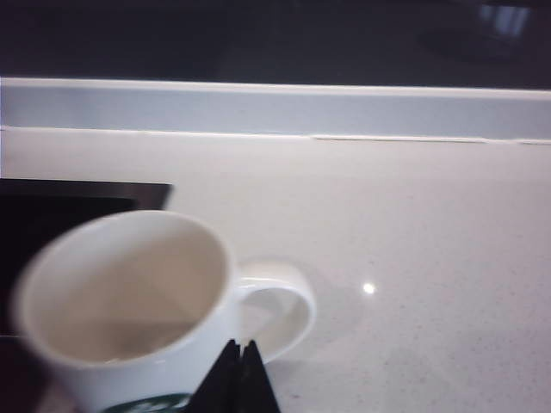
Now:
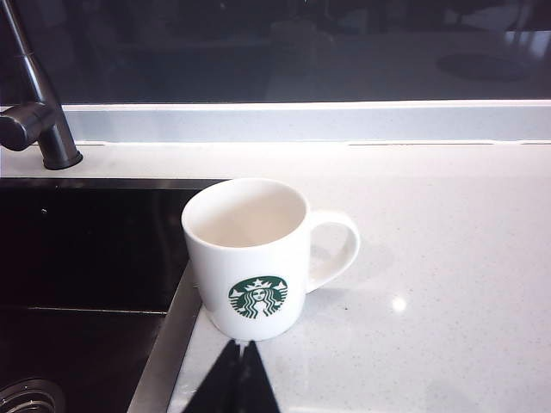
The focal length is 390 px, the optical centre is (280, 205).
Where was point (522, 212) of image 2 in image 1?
[522, 239]
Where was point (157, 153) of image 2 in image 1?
[70, 143]
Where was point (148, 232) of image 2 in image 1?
hidden
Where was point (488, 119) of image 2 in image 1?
[480, 113]
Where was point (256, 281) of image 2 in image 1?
[143, 404]
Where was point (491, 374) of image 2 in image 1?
out of view
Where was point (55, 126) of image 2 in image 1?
out of view
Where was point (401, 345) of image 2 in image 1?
out of view
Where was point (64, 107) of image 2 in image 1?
out of view
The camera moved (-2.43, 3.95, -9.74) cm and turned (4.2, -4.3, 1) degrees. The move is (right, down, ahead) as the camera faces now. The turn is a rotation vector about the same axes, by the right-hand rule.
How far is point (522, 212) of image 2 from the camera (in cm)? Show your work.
In image 1: (522, 239)
Lens distortion: small
Without the rotation = (522, 239) rotated by (-4.2, 4.3, -1) degrees = (568, 266)
Disparity in y = 266 − 212 = 54 px
Pixels from centre = 266 − 205 = 61 px
Depth = (focal length × move down − pixels from centre × move ahead) ÷ disparity = (390 × 3.95 − 61 × (-9.74)) ÷ 54 = (1540.5 − (-594.14)) ÷ 54 = 2134.64 ÷ 54 = 39.5 cm
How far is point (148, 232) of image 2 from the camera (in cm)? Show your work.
In image 1: hidden, so can't triangulate
Estimated depth ≈ 46.1 cm
